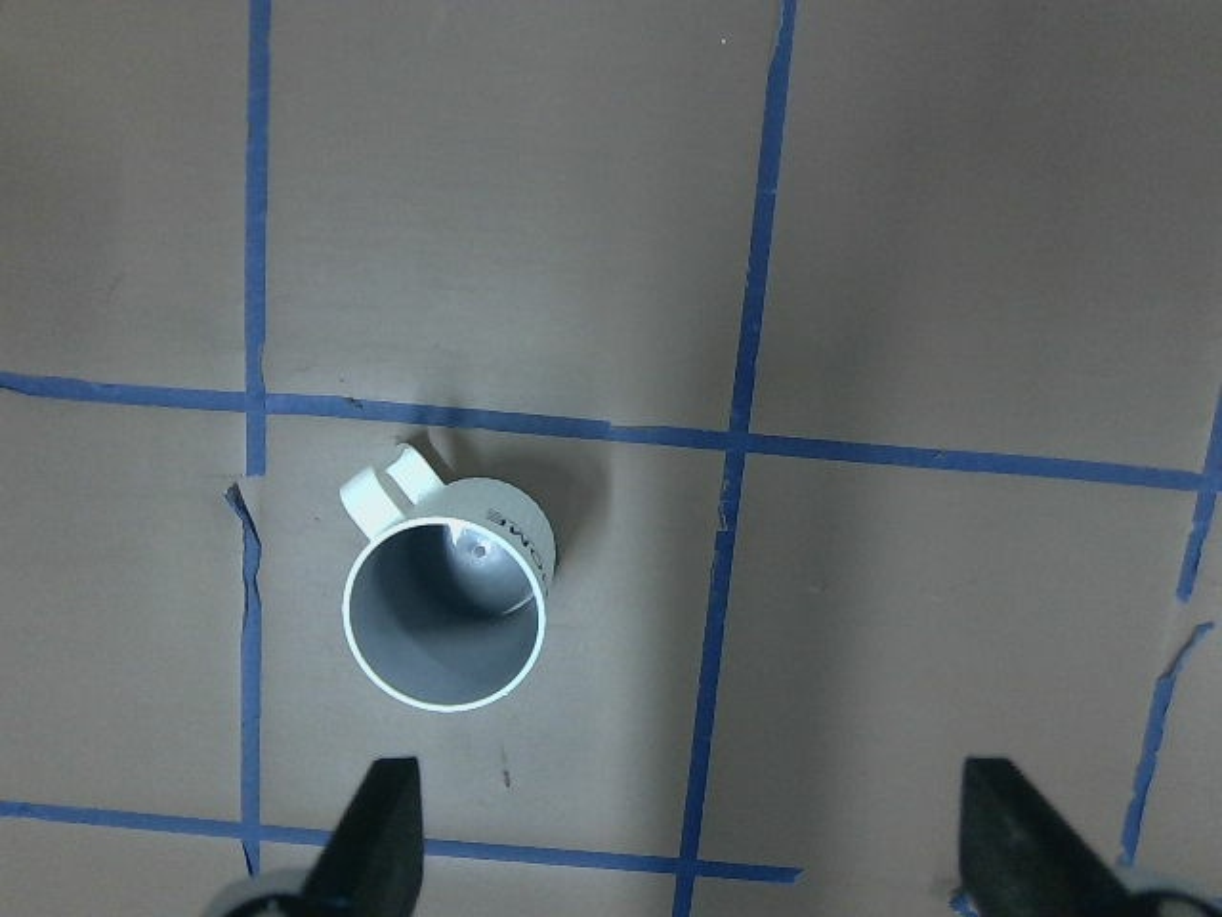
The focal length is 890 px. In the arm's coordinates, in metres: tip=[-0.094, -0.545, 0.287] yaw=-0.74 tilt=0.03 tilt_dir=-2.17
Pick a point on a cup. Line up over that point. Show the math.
Cup: pixel (447, 583)
Spot straight below the gripper: (642, 495)
Offset right in the image ≈ -0.100 m
Offset up in the image ≈ -0.043 m
Image right, in the arm's axes = (cos(yaw), sin(yaw)) = (cos(-0.74), sin(-0.74)) = (0.738, -0.674)
Image up, in the arm's axes = (-sin(yaw), cos(yaw)) = (0.674, 0.738)
Move = offset right · image right + offset up · image up = -0.100 · (0.738, -0.674) + (-0.043) · (0.674, 0.738) = (-0.103, 0.036) m
Goal = tip + move = (-0.094, -0.545) + (-0.103, 0.036) = (-0.197, -0.509) m
Distance to move = √((-0.103)² + 0.036²) = 0.109 m
Lined up before moving (within 0.02 m)? 0.109 ≥ 0.02, so no
